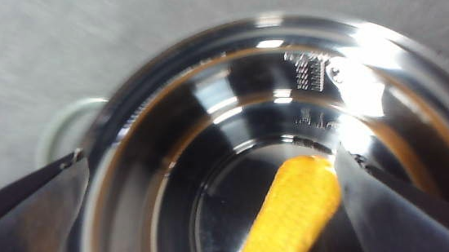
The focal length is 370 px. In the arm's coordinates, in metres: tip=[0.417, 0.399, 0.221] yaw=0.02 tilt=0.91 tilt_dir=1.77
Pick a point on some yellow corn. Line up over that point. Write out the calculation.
Yellow corn: pixel (302, 199)
Spot straight below the gripper: (251, 216)
Offset right in the image ≈ 0.032 m
Offset up in the image ≈ 0.008 m
Image right, in the arm's axes = (cos(yaw), sin(yaw)) = (cos(0.02), sin(0.02)) = (1.000, 0.020)
Image up, in the arm's axes = (-sin(yaw), cos(yaw)) = (-0.020, 1.000)
Move = offset right * image right + offset up * image up = 0.032 * (1.000, 0.020) + 0.008 * (-0.020, 1.000) = (0.032, 0.009) m
New position = tip + move = (0.417, 0.399) + (0.032, 0.009) = (0.449, 0.408) m
Length of the move = sqrt(0.032^2 + 0.009^2) = 0.033 m
Lined up to begin with (within 0.02 m)? 0.033 >= 0.02, so no
